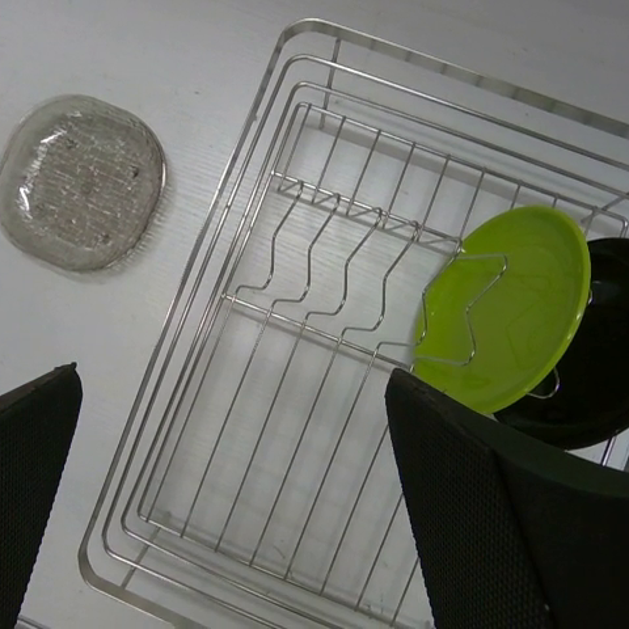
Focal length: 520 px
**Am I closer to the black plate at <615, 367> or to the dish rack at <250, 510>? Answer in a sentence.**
It's the black plate that's closer.

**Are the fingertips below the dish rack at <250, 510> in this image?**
No.

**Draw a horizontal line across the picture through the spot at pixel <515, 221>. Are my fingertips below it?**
Yes.

